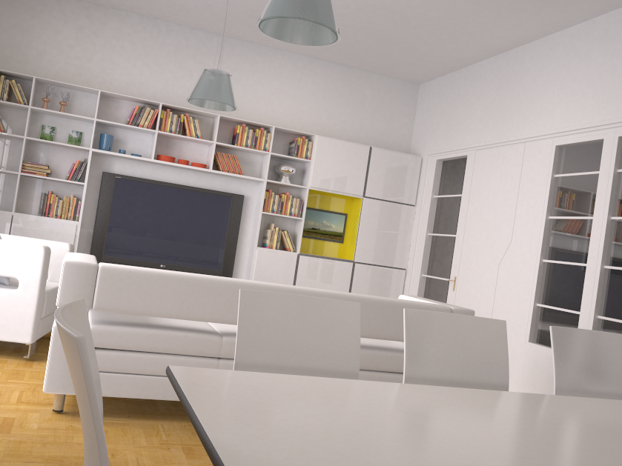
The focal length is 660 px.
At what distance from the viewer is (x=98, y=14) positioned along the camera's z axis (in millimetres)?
7537

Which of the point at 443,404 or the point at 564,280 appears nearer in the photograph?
the point at 443,404

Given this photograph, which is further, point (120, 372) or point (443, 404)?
point (120, 372)

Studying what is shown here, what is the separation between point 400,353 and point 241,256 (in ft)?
13.5

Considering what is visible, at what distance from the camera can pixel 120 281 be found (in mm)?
3647

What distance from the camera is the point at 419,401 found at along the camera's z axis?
185 centimetres

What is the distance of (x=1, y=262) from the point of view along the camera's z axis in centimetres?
469

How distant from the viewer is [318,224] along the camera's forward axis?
8.38m

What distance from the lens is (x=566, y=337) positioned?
9.26ft

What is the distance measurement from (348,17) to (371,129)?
215 cm

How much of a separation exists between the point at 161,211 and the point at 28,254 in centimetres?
299

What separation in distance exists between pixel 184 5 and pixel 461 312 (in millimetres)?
4702

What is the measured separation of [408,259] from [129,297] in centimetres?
532

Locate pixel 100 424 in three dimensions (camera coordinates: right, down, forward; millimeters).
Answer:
(-325, 295, 1014)

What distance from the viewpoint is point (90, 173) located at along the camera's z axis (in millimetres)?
7474

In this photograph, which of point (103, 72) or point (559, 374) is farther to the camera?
point (103, 72)

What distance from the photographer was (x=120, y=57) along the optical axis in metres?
7.62

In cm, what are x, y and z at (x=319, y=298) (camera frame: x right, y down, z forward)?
(3, 25, 248)

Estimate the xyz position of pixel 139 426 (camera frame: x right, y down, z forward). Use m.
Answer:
(-0.94, 1.06, 3.61)

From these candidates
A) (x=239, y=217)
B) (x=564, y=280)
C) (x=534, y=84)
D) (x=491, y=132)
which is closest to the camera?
(x=564, y=280)

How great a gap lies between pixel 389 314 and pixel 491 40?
3.88 metres

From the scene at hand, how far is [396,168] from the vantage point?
8.39m

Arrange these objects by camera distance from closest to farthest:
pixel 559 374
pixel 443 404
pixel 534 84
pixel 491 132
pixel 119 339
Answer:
pixel 443 404, pixel 559 374, pixel 119 339, pixel 534 84, pixel 491 132
